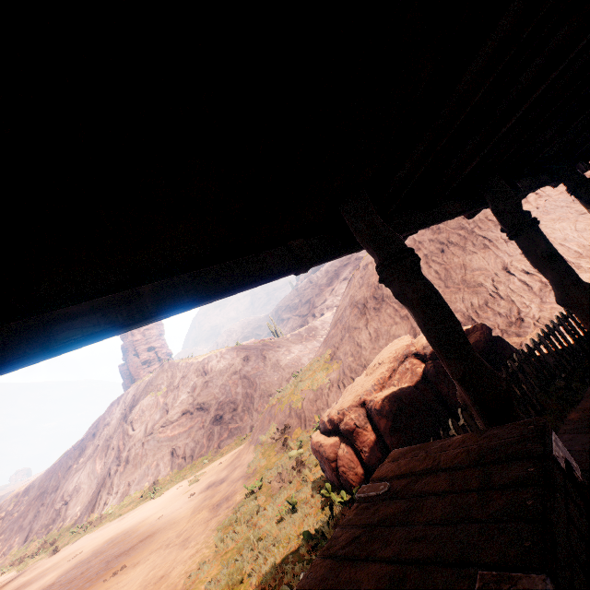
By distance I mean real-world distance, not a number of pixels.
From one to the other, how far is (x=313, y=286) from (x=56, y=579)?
177 feet

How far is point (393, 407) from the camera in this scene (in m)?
5.58

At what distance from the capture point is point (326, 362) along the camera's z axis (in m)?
17.5

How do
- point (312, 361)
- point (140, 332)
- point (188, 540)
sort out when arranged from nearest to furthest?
point (188, 540) < point (312, 361) < point (140, 332)

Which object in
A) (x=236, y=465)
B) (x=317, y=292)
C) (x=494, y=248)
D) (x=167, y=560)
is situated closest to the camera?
(x=167, y=560)

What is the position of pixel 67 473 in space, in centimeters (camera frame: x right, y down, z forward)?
(-3170, 2489, 4116)

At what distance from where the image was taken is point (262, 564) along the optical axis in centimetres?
474

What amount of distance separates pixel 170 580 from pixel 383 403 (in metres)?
6.46

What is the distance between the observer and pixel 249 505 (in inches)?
322

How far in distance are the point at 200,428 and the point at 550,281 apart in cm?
3006

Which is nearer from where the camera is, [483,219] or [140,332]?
[483,219]

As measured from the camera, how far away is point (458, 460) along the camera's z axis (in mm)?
1526

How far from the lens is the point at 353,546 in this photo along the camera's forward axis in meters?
1.34

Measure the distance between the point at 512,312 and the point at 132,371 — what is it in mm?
67696

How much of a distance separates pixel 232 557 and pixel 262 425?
11.7m

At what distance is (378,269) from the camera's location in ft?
8.15

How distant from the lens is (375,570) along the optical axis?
114cm

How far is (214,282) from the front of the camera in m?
2.13

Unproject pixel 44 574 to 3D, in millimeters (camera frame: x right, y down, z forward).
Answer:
(-13058, 14597, 15391)

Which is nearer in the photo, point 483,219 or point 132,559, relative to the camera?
point 132,559

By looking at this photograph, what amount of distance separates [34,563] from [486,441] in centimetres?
3362

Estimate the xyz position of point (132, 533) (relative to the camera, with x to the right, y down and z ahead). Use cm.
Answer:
(-751, 1100, 1362)

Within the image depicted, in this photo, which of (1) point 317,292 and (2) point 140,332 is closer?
(1) point 317,292
